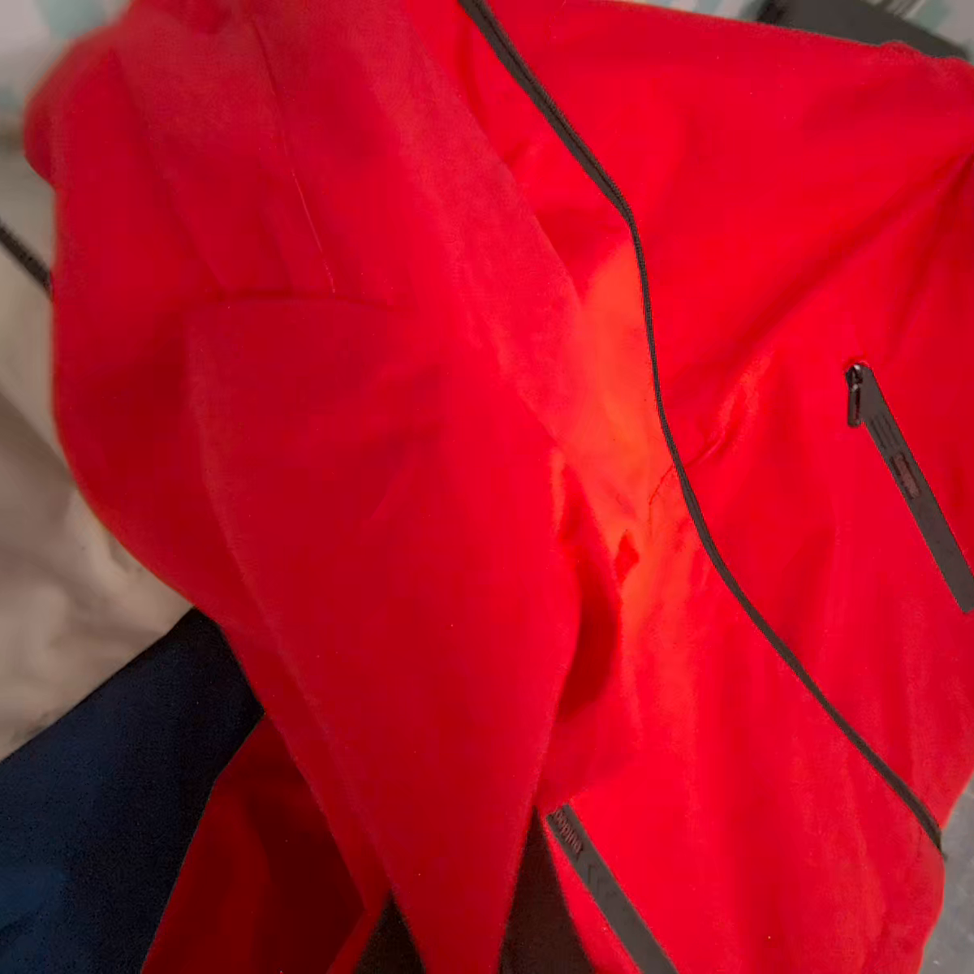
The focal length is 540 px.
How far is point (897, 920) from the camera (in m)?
0.232
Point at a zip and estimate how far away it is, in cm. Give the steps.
Pixel: (868, 403)
Edges: (847, 370), (967, 611)
Size in pixels = √((967 - 847)² + (611 - 370)²) = 269 px
Physical size ≈ 11.9 cm
Distance from the camera = focal length · physical size / size in pixels = 540 · 11.9 / 269 = 23.9 cm
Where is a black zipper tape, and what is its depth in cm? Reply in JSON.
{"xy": [554, 119], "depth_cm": 17.5}
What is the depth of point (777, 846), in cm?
20.8
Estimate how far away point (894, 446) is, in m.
0.248
